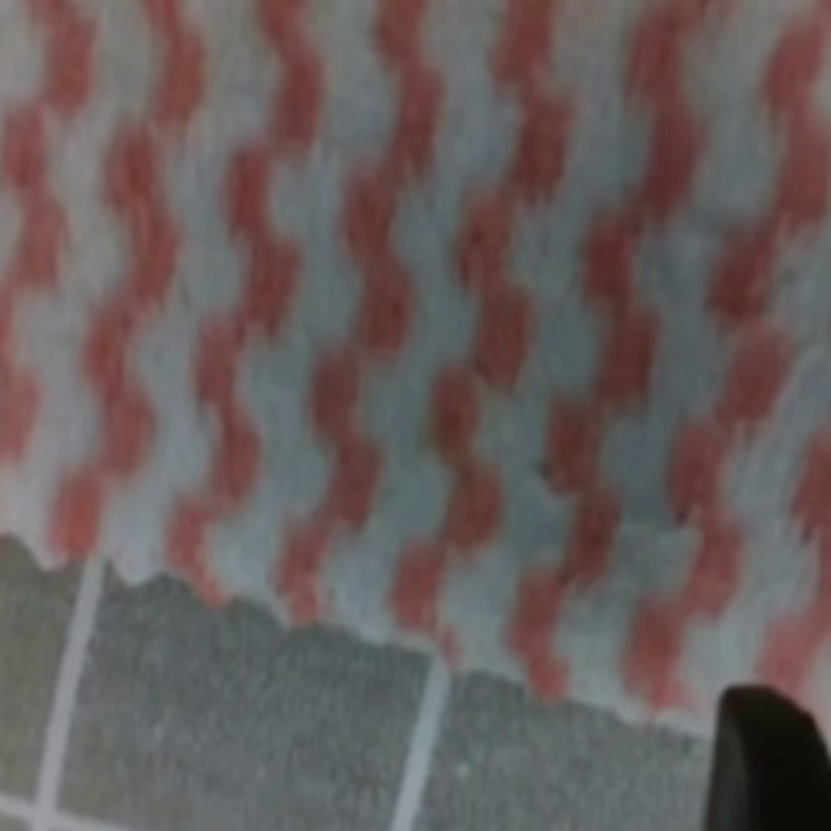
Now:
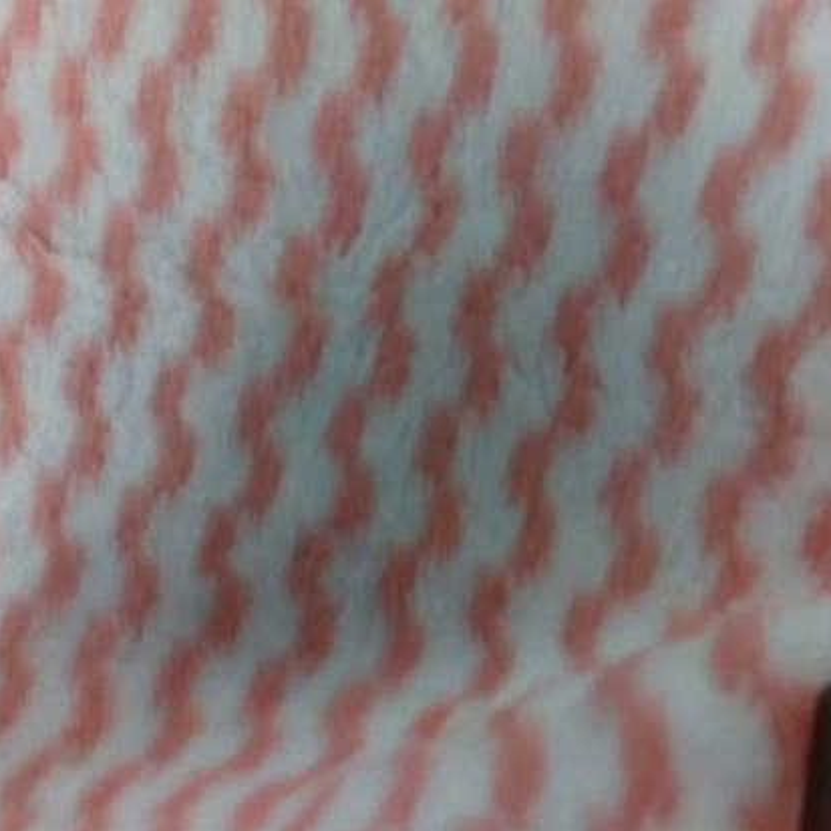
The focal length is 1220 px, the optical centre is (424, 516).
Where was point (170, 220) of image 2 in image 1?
out of view
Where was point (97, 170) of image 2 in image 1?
out of view
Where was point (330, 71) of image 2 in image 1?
out of view
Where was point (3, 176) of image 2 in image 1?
out of view
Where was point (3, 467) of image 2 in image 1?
out of view
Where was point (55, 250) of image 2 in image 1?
out of view
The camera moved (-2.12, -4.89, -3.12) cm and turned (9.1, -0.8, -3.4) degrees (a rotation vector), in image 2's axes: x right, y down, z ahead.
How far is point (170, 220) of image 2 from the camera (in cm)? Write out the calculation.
Match in image 1: out of view, so can't triangulate
Depth ≈ 17.6 cm
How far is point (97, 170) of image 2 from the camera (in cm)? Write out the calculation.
Match in image 1: out of view, so can't triangulate
Depth ≈ 17.8 cm
